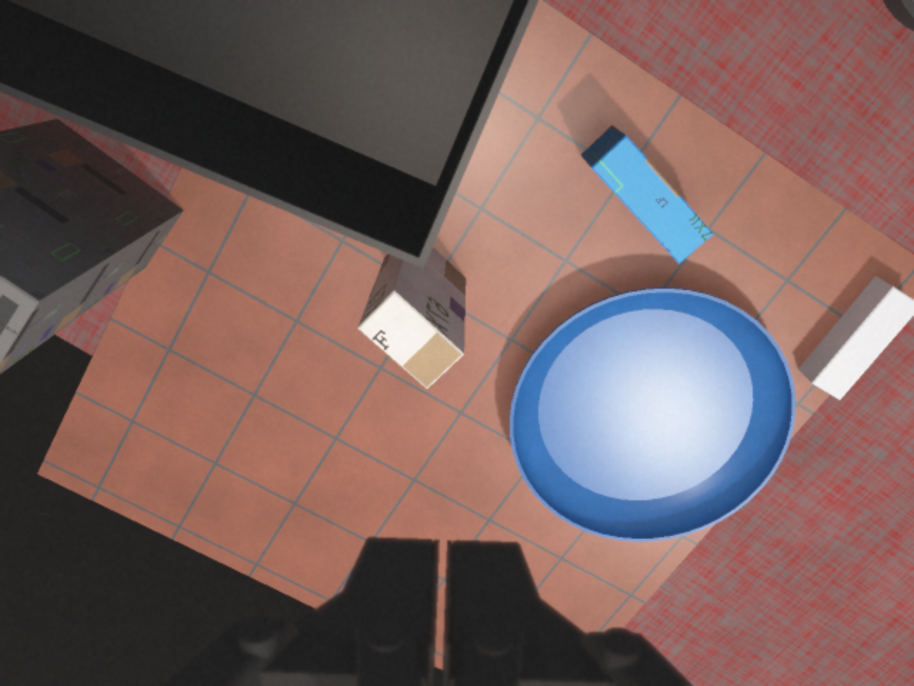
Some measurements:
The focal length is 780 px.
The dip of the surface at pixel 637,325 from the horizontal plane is 0°.
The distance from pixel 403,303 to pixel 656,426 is 22.0 centimetres.
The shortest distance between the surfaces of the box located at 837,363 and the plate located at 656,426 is 1.1 centimetres.
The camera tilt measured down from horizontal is 68°.
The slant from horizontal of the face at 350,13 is 0°.
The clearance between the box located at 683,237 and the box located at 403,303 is 9.5 centimetres.
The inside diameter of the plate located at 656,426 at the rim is 16.6 centimetres.
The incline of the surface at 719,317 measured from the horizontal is 33°.
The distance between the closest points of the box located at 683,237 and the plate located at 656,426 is 2.0 centimetres.
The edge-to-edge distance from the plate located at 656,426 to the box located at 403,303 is 5.5 centimetres.
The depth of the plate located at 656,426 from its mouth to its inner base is 1.9 centimetres.
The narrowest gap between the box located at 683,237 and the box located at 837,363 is 11.3 centimetres.
